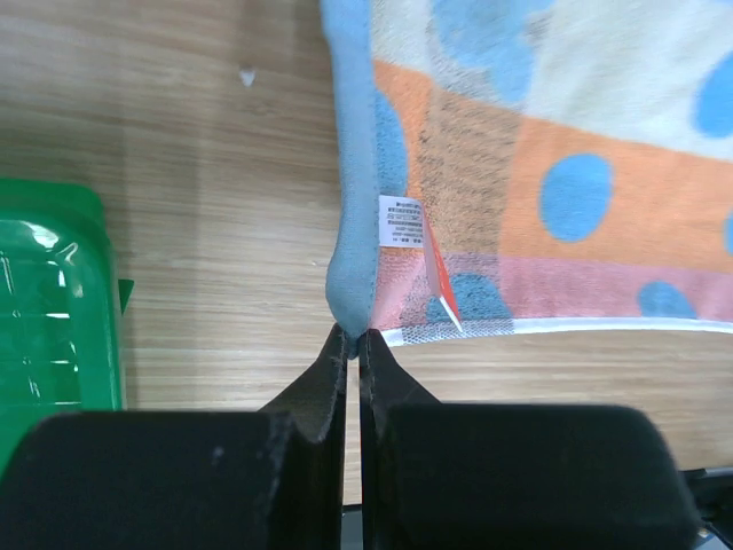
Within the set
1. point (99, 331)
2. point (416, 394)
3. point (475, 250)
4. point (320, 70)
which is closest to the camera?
point (416, 394)

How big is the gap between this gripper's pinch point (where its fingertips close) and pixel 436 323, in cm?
6.5

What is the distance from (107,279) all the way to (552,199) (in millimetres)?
193

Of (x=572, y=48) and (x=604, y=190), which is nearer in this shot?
(x=572, y=48)

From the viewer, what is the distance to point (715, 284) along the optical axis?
0.274 metres

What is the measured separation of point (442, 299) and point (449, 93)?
0.088m

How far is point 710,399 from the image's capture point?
1.202 feet

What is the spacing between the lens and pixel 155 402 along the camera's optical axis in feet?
0.747

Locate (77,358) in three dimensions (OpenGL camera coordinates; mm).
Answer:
(-88, -24, -135)

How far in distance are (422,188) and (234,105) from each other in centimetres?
8.2

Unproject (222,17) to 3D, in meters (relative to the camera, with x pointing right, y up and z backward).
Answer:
(-0.049, 0.088, -0.152)

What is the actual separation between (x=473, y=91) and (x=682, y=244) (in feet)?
0.538

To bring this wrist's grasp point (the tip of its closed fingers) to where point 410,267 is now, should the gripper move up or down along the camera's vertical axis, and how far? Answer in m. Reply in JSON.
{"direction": "up", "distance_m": 0.023}

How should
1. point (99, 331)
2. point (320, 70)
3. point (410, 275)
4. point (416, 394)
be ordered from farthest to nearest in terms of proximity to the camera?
point (410, 275) > point (320, 70) > point (99, 331) > point (416, 394)

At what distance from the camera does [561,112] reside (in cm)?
19.8

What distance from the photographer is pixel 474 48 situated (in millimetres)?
175

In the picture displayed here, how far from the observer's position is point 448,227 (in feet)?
0.678

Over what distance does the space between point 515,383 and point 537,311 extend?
0.242 ft

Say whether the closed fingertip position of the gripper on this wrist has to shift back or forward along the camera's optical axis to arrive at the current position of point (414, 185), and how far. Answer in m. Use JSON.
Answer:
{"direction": "forward", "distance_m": 0.042}

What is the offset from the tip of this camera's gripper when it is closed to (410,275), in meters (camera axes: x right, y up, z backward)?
(0.022, 0.019, -0.045)

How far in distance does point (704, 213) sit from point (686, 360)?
0.443 ft

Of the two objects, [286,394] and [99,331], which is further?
[99,331]

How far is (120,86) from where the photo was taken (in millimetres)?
154

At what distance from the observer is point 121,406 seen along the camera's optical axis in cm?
15.1

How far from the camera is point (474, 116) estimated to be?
19.0cm

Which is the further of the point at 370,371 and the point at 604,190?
the point at 604,190

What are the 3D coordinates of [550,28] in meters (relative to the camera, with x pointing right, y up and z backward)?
(0.073, 0.100, -0.178)
